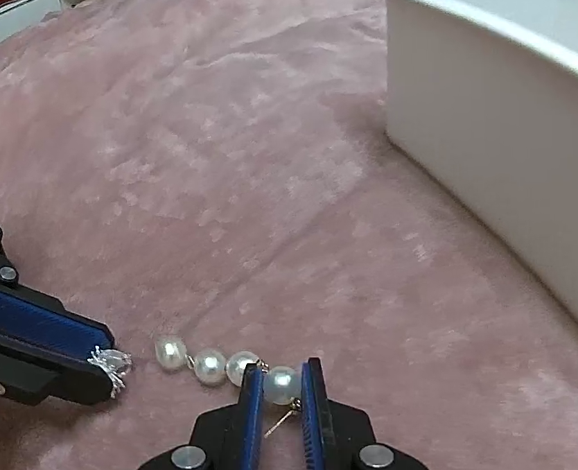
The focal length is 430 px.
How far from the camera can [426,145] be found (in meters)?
0.210

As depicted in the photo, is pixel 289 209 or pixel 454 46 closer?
pixel 454 46

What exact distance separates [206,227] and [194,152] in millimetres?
52

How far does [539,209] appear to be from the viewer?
0.148 metres

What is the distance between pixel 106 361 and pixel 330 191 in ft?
0.431

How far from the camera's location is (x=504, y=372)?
0.131 m

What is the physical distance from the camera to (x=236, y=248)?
183 mm

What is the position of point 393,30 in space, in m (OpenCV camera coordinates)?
(0.052, -0.102, 0.189)

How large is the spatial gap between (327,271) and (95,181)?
130 mm

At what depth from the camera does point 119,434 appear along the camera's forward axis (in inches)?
4.99

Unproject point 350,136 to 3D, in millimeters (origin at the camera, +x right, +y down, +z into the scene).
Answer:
(35, -56, 237)

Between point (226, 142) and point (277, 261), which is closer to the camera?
point (277, 261)

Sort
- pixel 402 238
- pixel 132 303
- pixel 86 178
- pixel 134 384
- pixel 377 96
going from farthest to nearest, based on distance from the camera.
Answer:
pixel 377 96, pixel 86 178, pixel 402 238, pixel 132 303, pixel 134 384

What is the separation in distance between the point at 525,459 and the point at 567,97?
0.117 meters

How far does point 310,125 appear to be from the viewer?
0.238 m

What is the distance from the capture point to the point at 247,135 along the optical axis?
228 mm

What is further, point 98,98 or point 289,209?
point 98,98

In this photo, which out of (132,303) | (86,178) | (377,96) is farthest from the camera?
(377,96)

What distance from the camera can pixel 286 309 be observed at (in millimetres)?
159

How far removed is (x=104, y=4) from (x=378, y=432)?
891 mm

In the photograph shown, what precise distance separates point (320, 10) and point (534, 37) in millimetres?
353

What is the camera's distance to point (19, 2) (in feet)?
3.484

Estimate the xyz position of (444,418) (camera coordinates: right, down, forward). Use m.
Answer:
(0.051, 0.058, 0.122)
